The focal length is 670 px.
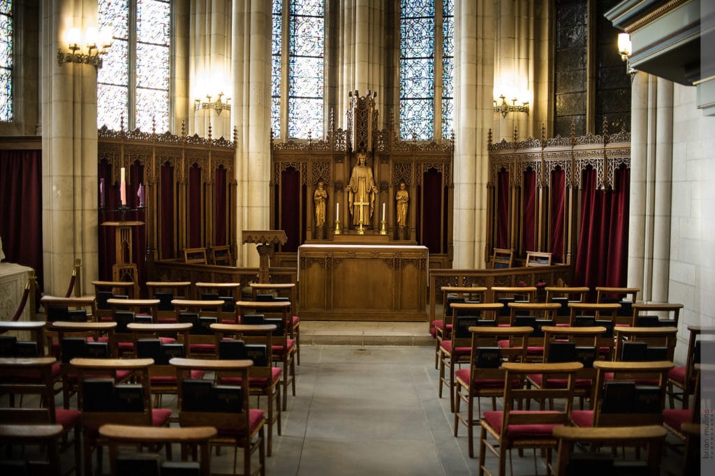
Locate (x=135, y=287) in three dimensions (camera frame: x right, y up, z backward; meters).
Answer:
(-3.67, -0.83, -11.08)

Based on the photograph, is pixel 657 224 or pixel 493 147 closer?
pixel 657 224

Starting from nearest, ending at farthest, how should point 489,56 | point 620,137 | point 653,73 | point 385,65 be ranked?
point 653,73, point 620,137, point 489,56, point 385,65

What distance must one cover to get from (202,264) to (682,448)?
9.91 m

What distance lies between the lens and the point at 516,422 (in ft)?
16.5

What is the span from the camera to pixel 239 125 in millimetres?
15266

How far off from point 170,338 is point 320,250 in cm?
482

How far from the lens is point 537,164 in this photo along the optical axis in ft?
47.4

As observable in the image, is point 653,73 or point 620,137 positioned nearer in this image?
point 653,73

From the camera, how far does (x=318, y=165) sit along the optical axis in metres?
15.6

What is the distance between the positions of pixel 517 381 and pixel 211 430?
148 inches

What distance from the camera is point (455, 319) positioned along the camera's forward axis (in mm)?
7547

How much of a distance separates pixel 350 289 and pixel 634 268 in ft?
16.1

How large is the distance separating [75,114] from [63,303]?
17.2ft

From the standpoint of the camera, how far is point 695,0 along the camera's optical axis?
4.10 m

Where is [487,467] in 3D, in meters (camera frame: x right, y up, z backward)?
(1.15, -2.03, -5.93)

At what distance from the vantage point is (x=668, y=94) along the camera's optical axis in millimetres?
10156

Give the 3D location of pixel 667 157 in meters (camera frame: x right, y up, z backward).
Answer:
(4.72, 1.23, -10.18)

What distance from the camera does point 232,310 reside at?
847 centimetres

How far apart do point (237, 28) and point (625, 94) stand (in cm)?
955

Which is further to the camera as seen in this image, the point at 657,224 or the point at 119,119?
the point at 119,119

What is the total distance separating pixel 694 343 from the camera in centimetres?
640

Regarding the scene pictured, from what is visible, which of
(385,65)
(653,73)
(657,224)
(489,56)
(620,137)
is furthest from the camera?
(385,65)
